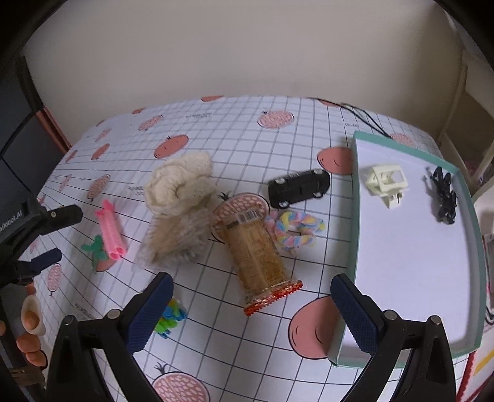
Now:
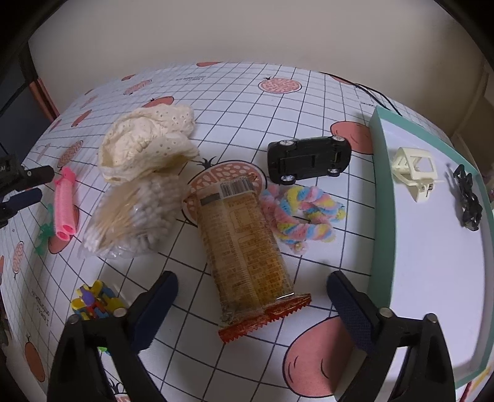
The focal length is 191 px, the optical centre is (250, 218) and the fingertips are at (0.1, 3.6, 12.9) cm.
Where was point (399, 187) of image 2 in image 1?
[373, 199]
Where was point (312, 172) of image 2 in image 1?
[301, 197]
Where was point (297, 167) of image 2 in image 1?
[289, 196]
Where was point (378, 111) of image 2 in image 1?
[356, 135]
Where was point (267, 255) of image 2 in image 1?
[271, 257]
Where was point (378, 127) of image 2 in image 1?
[355, 152]
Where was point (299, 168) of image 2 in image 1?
[291, 196]
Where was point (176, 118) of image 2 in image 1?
[200, 166]
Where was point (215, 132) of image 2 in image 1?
[228, 170]
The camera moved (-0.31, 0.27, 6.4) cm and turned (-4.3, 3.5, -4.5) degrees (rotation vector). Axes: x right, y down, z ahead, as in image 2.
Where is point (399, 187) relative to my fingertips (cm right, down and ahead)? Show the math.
Match in image 1: (373, 199)
Lens distortion: too large to triangulate
Depth by eye ≈ 14.1 cm
Right of the camera ≈ 14.4 cm
Down from the camera ≈ -2.9 cm
Offset = (right, down, depth) − fingertips = (14.4, -2.9, 14.1) − (0.1, 3.6, 12.9) = (14.3, -6.5, 1.2) cm
Between the fingers? no
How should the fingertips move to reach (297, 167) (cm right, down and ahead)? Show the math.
Match in image 1: (289, 196)
Lens distortion: too large to triangulate
Depth by eye ≈ 13.5 cm
Right of the camera ≈ 3.5 cm
Down from the camera ≈ -3.8 cm
Offset = (right, down, depth) − fingertips = (3.5, -3.8, 13.5) − (0.1, 3.6, 12.9) = (3.4, -7.4, 0.6) cm
Between the fingers? no
